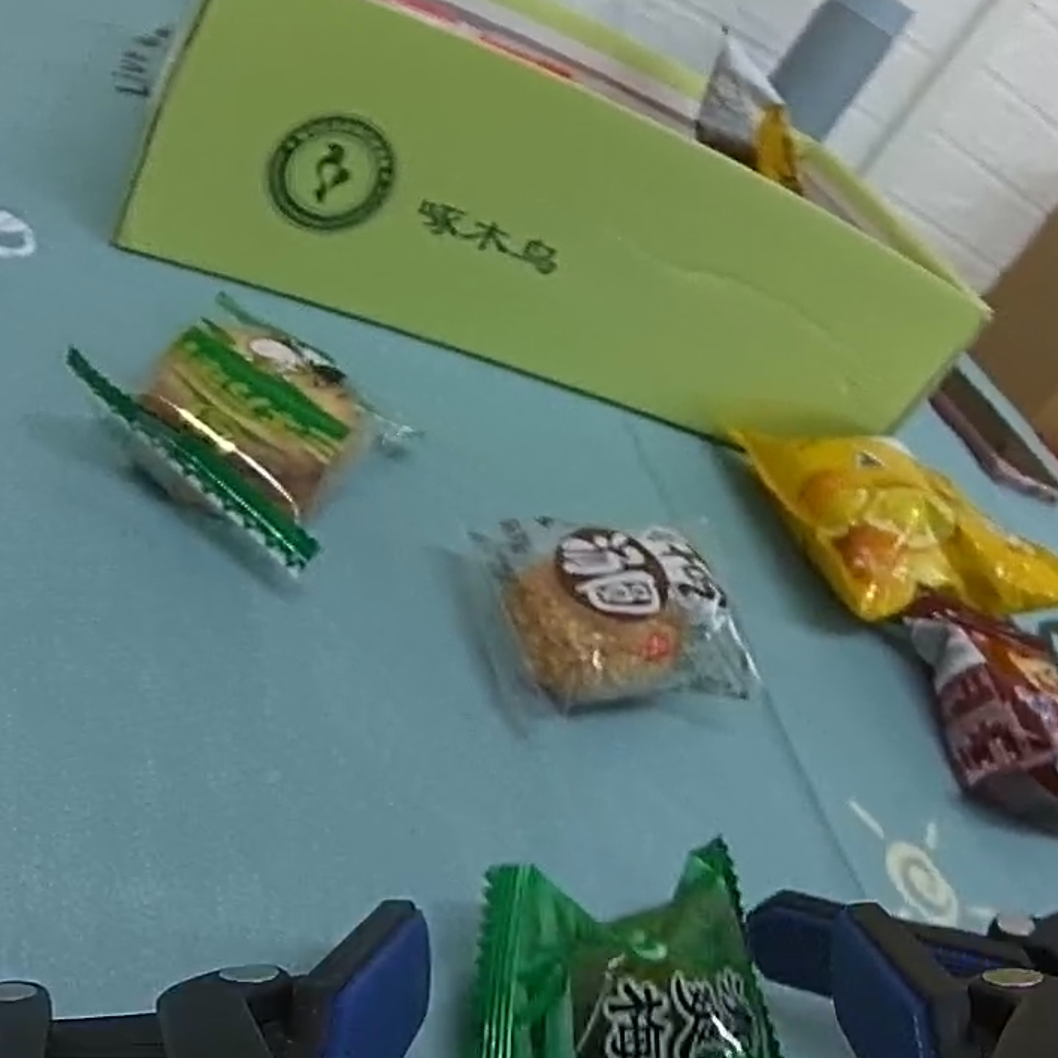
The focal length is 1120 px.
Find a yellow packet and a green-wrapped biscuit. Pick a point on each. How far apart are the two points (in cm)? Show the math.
Yellow packet: pixel (882, 525), depth ~ 33.8 cm
Green-wrapped biscuit: pixel (607, 1031), depth ~ 15.7 cm
Gap in the image plane ~ 12.4 cm
Depth gap = 33.8 - 15.7 = 18.1 cm
Straight-line distance = sqrt(gap in the image plane**2 + depth gap**2) = sqrt(12.4**2 + 18.1**2) = 21.9 cm
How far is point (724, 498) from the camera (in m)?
0.36
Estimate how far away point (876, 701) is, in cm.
32.7
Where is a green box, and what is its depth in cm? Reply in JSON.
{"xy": [341, 148], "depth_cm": 27.1}
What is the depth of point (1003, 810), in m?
0.32
